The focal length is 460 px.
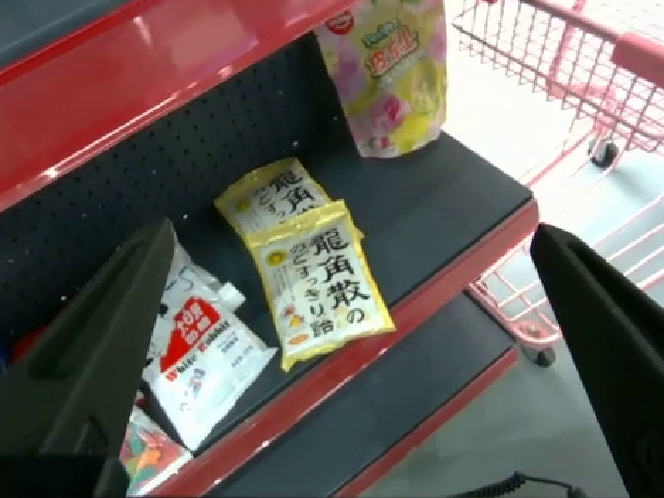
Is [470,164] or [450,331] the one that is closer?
[470,164]

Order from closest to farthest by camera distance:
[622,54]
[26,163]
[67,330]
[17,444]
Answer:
[17,444] → [67,330] → [26,163] → [622,54]

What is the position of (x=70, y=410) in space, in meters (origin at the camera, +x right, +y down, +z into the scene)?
(-0.041, 0.025, 0.072)

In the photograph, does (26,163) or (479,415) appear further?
(479,415)

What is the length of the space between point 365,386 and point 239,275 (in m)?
0.421

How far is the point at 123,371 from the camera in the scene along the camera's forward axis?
9.3cm

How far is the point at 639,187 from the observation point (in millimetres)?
1106

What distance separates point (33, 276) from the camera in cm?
57.5

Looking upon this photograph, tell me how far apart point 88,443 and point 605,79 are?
22.48 inches

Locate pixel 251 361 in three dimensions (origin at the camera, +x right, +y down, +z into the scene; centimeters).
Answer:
(-9.0, 12.6, 51.6)

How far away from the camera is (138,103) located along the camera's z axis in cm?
18.8

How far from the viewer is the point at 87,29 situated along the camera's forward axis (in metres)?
0.170

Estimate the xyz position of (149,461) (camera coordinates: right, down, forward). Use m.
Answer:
(-0.189, 0.221, 0.475)

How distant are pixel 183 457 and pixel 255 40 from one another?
0.436 meters

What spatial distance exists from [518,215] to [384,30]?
28.4cm

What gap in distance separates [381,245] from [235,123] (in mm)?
248

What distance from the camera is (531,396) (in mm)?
932

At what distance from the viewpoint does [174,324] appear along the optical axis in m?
0.525

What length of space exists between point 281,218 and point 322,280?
11.5 centimetres

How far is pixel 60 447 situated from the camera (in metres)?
0.068

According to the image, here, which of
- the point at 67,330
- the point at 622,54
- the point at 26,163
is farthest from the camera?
the point at 622,54

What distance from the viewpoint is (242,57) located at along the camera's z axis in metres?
0.201

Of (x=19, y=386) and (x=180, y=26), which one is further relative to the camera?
(x=180, y=26)
